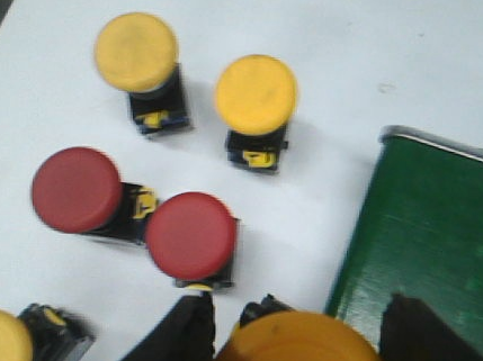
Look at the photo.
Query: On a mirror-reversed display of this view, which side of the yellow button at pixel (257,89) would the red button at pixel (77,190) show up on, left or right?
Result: right
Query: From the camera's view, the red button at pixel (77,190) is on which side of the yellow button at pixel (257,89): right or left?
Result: left
